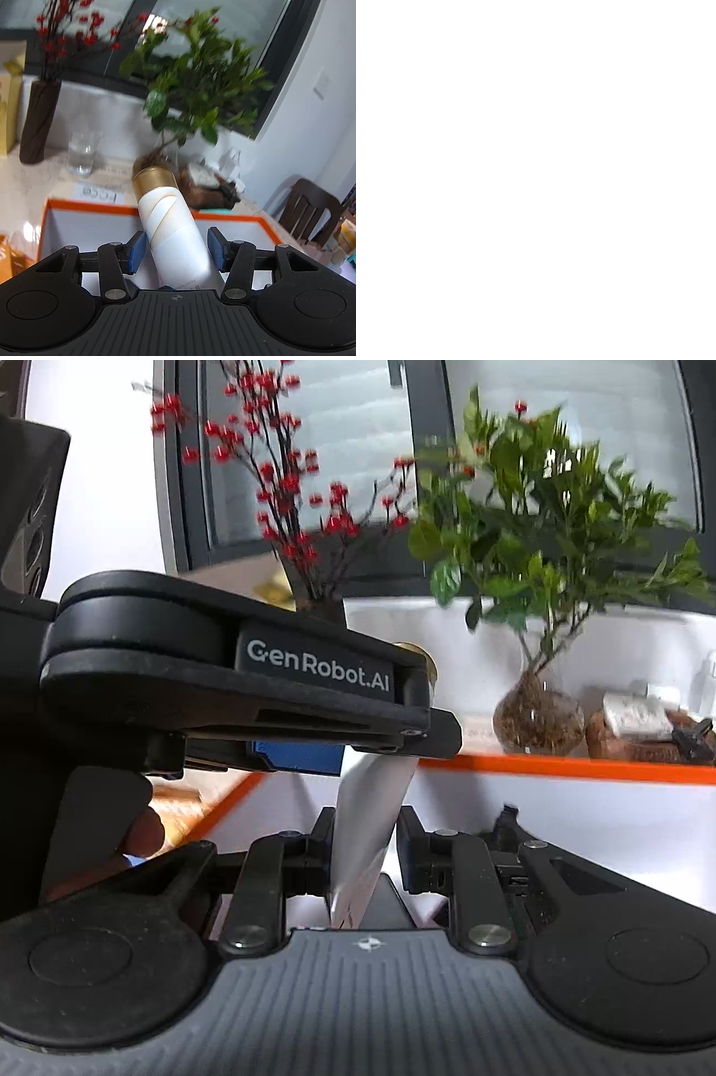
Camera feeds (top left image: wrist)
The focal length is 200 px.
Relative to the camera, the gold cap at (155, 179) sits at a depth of 16.5 centimeters.
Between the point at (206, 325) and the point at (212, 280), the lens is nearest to the point at (206, 325).
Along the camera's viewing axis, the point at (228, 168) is 54.9 centimeters out.
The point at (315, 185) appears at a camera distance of 74.6 centimeters.
